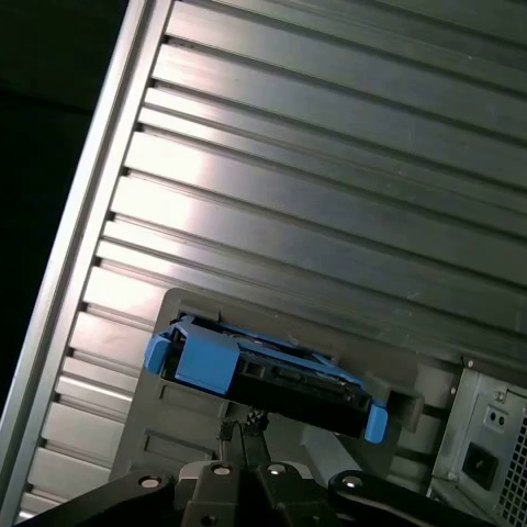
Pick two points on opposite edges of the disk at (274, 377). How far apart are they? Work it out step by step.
Actual span ≈ 11.3 cm
Opposite edges: (152, 338), (386, 413)
Apparent span = √((386 − 152)² + (413 − 338)²) = 246 px
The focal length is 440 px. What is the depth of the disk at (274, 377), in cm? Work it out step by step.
Distance = focal length × actual span / apparent span = 440 × 11.3 / 246 = 20.2 cm
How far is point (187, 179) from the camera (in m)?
0.366
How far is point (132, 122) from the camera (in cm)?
36.5
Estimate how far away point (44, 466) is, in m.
0.360
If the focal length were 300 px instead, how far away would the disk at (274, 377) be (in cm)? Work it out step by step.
Distance = focal length × actual span / apparent span = 300 × 11.3 / 246 = 13.8 cm
